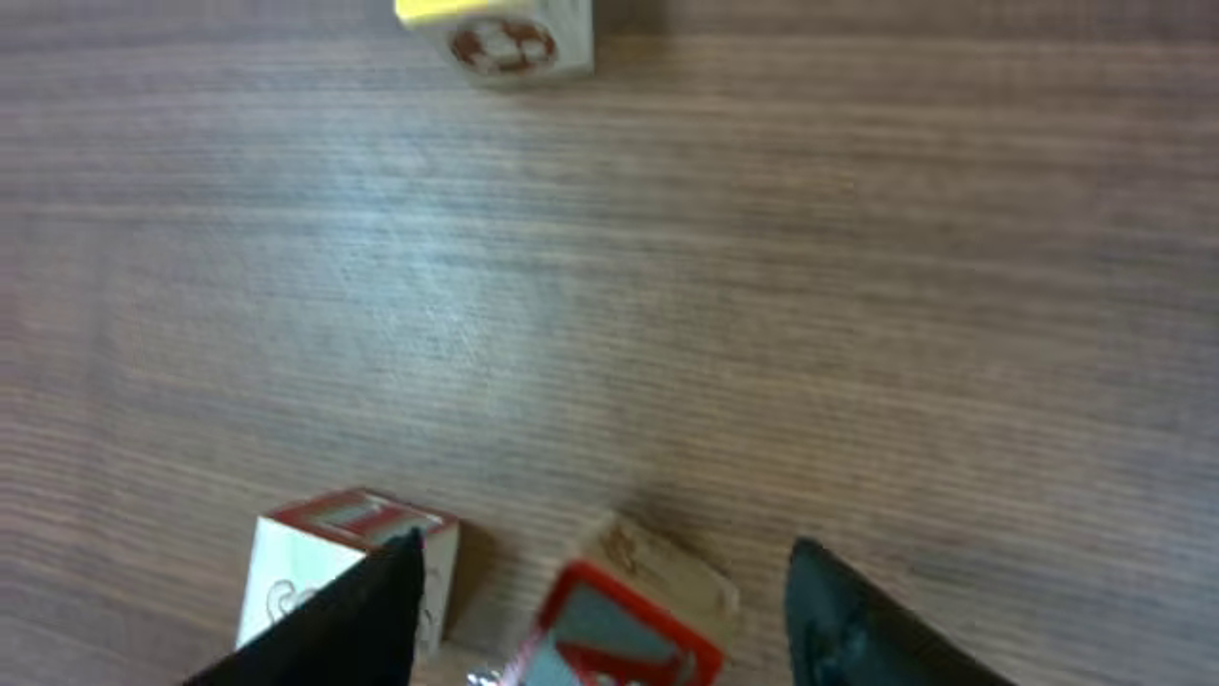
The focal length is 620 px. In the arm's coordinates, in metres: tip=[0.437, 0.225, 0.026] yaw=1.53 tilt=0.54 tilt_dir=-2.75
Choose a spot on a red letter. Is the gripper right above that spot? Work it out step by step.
Red letter: at (619, 629)
Where the gripper would land: (622, 542)
Gap right in the picture ≈ 0.001 m
Gap up in the picture ≈ -0.012 m
Picture right, in the arm's axes = (cos(yaw), sin(yaw)) = (cos(1.53), sin(1.53)) = (0.041, 0.999)
Picture up, in the arm's axes = (-sin(yaw), cos(yaw)) = (-0.999, 0.041)
Move = gap right * picture right + gap up * picture up = 0.001 * (0.041, 0.999) + (-0.012) * (-0.999, 0.041) = (0.012, 0.001) m
Goal = tip + move = (0.437, 0.225) + (0.012, 0.001) = (0.449, 0.226) m
Length of the move = sqrt(0.012^2 + 0.001^2) = 0.012 m
Lined up (within 0.02 m)? 0.012 < 0.02, so yes
